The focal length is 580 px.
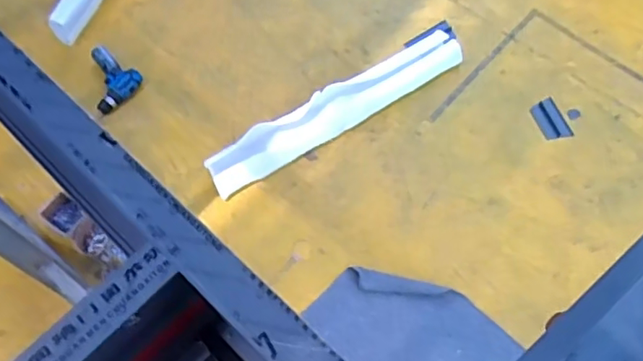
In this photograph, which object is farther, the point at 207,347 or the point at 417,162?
the point at 417,162

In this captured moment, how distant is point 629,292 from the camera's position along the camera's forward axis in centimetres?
17.0

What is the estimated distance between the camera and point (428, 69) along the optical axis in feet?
5.216

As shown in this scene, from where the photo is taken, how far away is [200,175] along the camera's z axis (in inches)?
60.00

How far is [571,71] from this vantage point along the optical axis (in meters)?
1.591

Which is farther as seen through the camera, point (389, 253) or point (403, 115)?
point (403, 115)

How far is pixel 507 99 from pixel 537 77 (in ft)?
0.361

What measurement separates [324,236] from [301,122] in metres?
0.319

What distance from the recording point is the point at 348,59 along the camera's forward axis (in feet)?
5.455

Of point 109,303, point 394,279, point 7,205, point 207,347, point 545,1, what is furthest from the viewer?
point 545,1

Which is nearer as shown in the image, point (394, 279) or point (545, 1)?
point (394, 279)

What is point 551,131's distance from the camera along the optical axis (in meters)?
1.516

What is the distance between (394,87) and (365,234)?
417mm

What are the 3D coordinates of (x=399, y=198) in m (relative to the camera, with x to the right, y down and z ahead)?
(0.203, 0.048, 1.494)

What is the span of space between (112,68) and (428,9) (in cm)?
93.3

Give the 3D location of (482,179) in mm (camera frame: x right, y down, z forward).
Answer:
(403, -3, 1443)

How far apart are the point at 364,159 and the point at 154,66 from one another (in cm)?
70.4

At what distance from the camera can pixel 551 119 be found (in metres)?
1.523

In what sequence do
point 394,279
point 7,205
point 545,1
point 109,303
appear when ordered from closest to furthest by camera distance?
point 109,303
point 394,279
point 7,205
point 545,1

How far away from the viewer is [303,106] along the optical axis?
157.3 cm

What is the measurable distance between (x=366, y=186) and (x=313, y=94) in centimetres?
29.2

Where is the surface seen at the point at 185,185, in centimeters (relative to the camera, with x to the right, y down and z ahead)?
(-36.0, 1.2, 152.2)

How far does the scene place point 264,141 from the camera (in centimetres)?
154.7
